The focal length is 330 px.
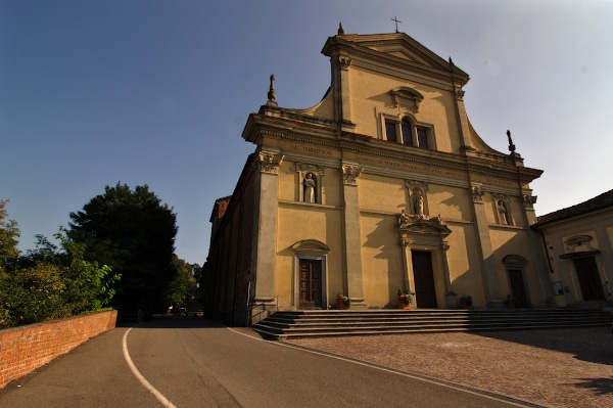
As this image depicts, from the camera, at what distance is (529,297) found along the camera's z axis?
20.1m

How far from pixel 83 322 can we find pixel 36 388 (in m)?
5.76

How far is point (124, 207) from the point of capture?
86.1ft

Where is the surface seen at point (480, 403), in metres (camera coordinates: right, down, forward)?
(2.34, 2.67, 4.43)

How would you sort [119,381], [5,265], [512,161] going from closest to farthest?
[119,381] → [5,265] → [512,161]

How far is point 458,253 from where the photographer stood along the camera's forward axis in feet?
63.9

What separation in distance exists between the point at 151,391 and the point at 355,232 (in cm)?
1325

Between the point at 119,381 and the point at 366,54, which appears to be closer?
the point at 119,381

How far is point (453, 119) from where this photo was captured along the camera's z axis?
23422 millimetres

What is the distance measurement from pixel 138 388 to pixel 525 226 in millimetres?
24221

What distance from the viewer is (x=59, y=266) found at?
13.2 meters

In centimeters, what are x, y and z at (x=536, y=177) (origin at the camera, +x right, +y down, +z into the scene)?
(1630, -188, 2334)

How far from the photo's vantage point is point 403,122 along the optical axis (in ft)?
72.5

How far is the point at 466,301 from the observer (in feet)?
58.7

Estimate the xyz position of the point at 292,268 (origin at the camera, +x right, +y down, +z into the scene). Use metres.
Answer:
(-0.66, 3.07, 15.74)

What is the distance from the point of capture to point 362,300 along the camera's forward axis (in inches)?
636

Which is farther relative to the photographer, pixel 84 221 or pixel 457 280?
pixel 84 221

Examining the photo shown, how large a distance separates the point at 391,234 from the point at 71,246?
15.3 m

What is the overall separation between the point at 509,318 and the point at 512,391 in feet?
37.8

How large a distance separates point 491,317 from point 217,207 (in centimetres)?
3597

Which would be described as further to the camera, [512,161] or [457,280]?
[512,161]

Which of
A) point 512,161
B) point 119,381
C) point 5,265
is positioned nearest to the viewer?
point 119,381

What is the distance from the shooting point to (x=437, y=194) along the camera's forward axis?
20.5 metres
